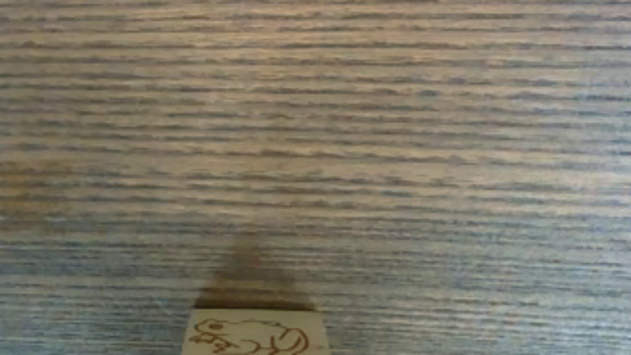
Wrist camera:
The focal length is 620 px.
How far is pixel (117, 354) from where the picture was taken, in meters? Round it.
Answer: around 0.14 meters
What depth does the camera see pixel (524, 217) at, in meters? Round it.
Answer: around 0.15 meters
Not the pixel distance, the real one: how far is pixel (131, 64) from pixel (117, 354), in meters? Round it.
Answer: around 0.07 meters
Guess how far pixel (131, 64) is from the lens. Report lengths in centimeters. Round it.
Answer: around 13 centimeters
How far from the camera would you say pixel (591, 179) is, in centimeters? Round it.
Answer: around 14 centimeters
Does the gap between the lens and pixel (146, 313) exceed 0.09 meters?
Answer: yes
